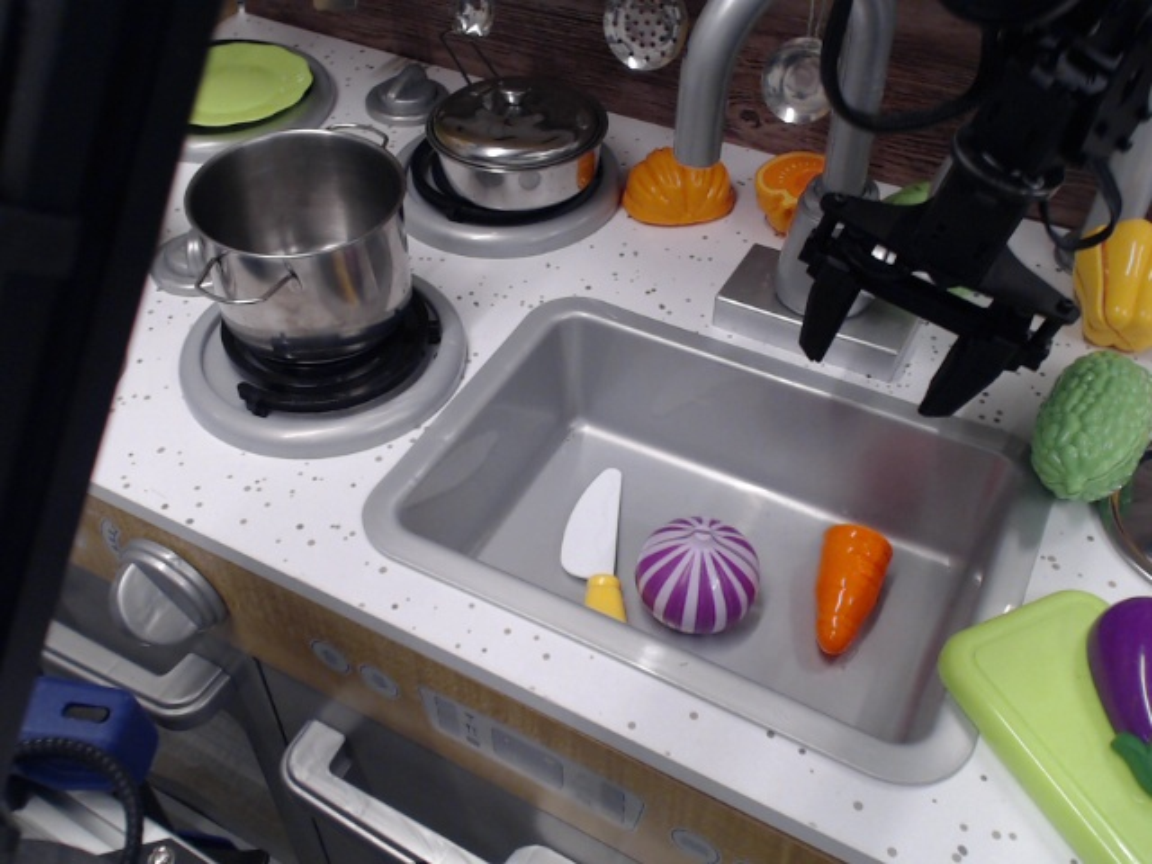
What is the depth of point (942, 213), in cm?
38.6
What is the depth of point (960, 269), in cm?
39.9
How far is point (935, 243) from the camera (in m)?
0.396
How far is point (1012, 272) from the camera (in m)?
0.408
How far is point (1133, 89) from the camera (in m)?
0.339
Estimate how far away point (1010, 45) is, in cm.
36.0
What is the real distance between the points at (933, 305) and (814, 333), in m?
0.047
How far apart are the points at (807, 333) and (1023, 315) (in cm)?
8.2
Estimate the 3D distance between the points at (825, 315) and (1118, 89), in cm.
13.6
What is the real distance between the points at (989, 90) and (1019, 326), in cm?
9.5
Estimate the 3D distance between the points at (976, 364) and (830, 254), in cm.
7.0
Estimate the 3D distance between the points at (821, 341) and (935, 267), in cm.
5.9
